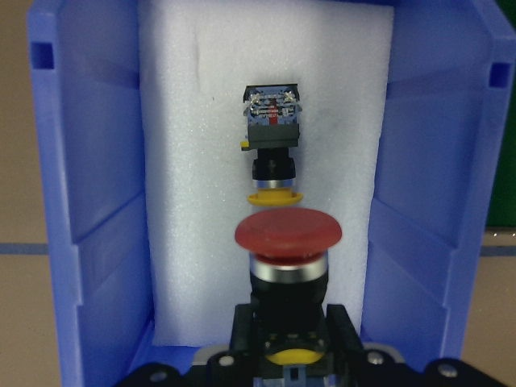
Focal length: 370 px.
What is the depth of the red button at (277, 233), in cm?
12.9
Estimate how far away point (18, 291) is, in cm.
31.4
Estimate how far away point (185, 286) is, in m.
0.287
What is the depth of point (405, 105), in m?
0.237
